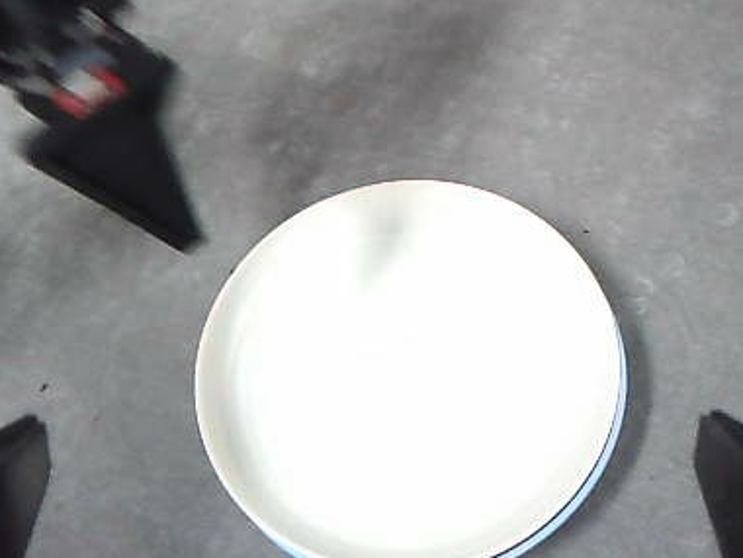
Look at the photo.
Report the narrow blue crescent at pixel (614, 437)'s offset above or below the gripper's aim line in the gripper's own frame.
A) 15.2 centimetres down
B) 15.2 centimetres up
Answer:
A
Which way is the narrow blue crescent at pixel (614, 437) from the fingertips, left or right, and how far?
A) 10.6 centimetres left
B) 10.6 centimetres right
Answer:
B
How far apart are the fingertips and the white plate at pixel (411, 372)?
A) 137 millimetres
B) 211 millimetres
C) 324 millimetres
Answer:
C
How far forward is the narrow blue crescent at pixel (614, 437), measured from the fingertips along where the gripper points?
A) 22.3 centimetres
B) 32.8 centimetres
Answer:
A
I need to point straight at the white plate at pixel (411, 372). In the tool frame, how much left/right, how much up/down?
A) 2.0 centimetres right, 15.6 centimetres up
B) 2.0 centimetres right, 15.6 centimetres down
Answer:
B
